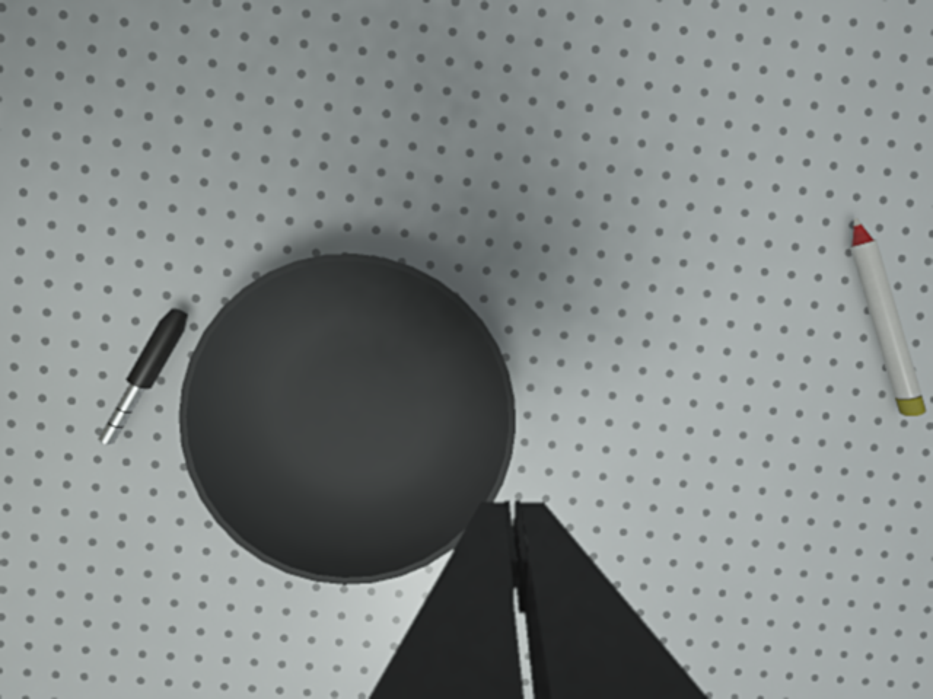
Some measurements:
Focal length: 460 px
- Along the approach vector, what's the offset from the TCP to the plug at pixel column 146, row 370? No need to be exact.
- 9 centimeters
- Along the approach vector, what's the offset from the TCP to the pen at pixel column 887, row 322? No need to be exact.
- 11 centimeters
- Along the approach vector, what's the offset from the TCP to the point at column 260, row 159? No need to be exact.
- 13 centimeters
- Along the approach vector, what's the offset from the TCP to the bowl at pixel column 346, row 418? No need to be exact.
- 9 centimeters
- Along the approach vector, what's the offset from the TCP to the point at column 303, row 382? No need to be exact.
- 9 centimeters
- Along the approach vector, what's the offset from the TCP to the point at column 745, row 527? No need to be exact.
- 8 centimeters
